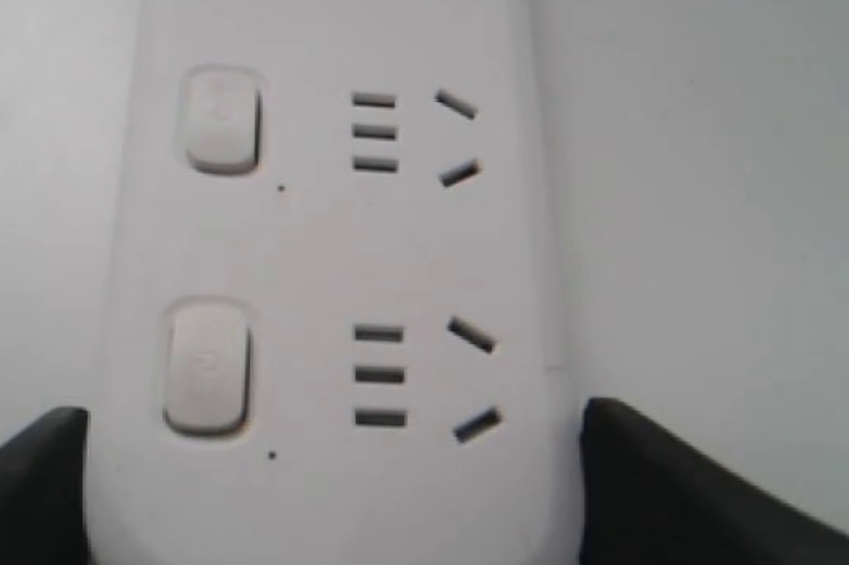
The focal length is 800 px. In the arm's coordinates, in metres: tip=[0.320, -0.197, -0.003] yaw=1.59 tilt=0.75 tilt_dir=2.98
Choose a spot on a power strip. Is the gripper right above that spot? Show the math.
Power strip: at (330, 250)
Where the gripper would land: (338, 493)
Error right in the picture ≈ -0.003 m
Error up in the picture ≈ 0.033 m
Picture right, in the arm's axes = (cos(yaw), sin(yaw)) = (cos(1.59), sin(1.59)) = (-0.019, 1.000)
Picture up, in the arm's axes = (-sin(yaw), cos(yaw)) = (-1.000, -0.019)
Move = error right · picture right + error up · picture up = -0.003 · (-0.019, 1.000) + 0.033 · (-1.000, -0.019) = (-0.033, -0.004) m
Target = tip + move = (0.320, -0.197) + (-0.033, -0.004) = (0.287, -0.201) m
Distance to move = √((-0.033)² + (-0.004)²) = 0.033 m
Lined up (within 0.02 m)? 0.033 ≥ 0.02, so no
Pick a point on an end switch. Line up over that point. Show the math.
End switch: at (210, 364)
Where the gripper would land: (338, 493)
Error right in the picture ≈ -0.020 m
Error up in the picture ≈ 0.015 m
Picture right, in the arm's axes = (cos(yaw), sin(yaw)) = (cos(1.59), sin(1.59)) = (-0.019, 1.000)
Picture up, in the arm's axes = (-sin(yaw), cos(yaw)) = (-1.000, -0.019)
Move = error right · picture right + error up · picture up = -0.020 · (-0.019, 1.000) + 0.015 · (-1.000, -0.019) = (-0.015, -0.020) m
Target = tip + move = (0.320, -0.197) + (-0.015, -0.020) = (0.305, -0.217) m
Distance to move = √((-0.015)² + (-0.020)²) = 0.025 m
Lined up to begin with (within 0.02 m)? 0.025 ≥ 0.02, so no
